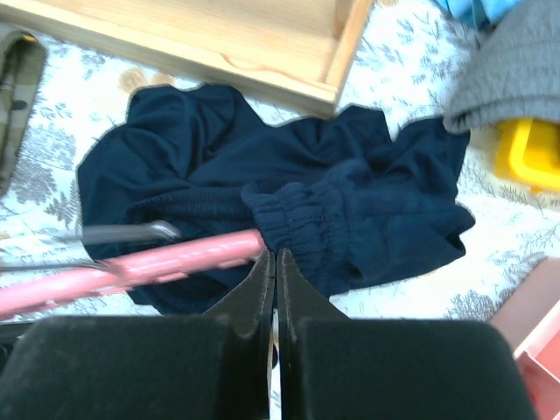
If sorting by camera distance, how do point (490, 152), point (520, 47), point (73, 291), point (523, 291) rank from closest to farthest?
point (73, 291), point (520, 47), point (523, 291), point (490, 152)

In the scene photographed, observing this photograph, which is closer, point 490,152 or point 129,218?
point 129,218

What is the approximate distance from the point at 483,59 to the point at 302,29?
19.7 cm

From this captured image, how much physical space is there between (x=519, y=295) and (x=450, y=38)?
0.286 meters

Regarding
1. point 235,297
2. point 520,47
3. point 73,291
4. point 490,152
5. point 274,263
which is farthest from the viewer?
point 490,152

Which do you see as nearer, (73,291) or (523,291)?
(73,291)

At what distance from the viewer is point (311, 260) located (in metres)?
0.183

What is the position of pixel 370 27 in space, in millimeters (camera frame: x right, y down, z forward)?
(105, -216, 395)

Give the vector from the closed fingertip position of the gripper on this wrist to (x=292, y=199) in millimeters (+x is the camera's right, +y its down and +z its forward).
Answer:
(8, -27, 35)

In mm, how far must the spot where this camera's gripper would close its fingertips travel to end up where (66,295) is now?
95

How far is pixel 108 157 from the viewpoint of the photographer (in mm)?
354

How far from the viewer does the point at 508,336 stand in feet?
0.960

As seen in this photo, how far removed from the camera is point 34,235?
412 millimetres

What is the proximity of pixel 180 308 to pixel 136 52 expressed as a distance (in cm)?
29.6

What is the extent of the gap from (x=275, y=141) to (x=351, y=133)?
78mm

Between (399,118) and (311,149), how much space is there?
10.9cm

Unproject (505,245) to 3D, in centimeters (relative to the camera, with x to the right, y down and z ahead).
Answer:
(23.5, 3.3, 35.5)

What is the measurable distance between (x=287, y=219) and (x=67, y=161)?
1.198ft

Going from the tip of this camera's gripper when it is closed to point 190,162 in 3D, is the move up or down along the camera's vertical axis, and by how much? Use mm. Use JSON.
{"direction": "up", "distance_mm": 73}

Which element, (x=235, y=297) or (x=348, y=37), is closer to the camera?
(x=235, y=297)

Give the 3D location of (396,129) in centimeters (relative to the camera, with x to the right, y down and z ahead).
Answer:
(12.9, -9.4, 38.0)

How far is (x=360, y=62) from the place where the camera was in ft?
1.286

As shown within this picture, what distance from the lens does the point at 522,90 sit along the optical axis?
0.286 metres

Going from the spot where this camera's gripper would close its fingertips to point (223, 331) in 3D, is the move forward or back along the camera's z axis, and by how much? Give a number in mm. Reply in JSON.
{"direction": "back", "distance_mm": 112}

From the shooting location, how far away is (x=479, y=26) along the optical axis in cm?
37.0

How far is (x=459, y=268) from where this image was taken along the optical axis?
0.358 metres

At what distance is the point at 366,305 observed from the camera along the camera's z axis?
0.364m
